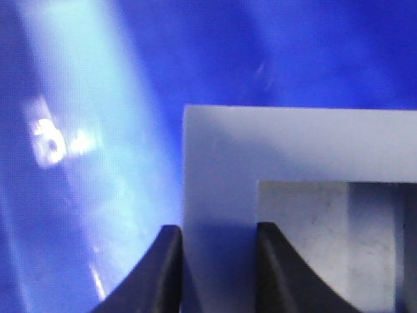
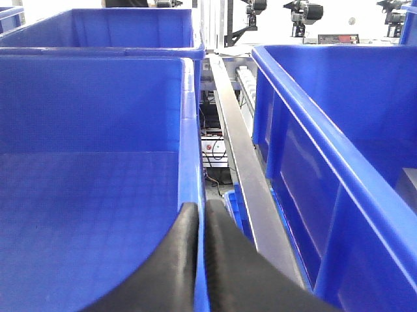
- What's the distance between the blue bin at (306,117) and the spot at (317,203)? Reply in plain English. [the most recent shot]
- Measured point to point, the blue bin at (306,117) and the spot at (317,203) are 0.083 metres apart.
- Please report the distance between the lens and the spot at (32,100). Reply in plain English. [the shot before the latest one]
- The picture puts the spot at (32,100) at a depth of 0.268 metres.
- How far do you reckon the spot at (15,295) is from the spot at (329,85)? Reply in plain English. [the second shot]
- The segment joining the spot at (15,295) and the spot at (329,85) has a length of 0.501 metres.
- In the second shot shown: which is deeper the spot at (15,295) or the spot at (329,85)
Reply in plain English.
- When the spot at (15,295) and the spot at (329,85) are compared by camera distance, the farther is the spot at (329,85).
